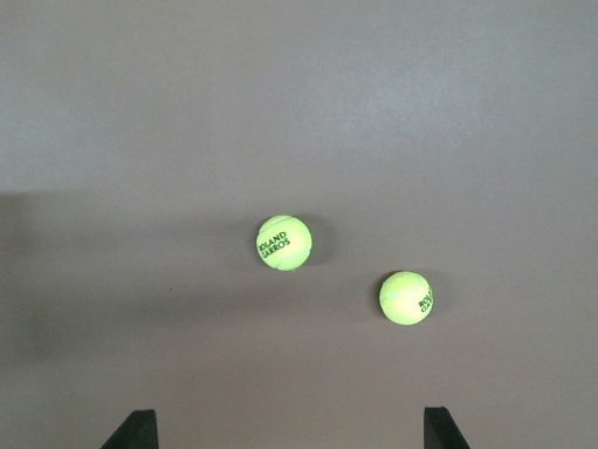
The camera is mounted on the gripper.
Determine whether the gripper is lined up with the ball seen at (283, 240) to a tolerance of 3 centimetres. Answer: no
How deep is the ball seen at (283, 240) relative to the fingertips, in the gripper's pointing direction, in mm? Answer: 396
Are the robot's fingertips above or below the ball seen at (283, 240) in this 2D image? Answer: below
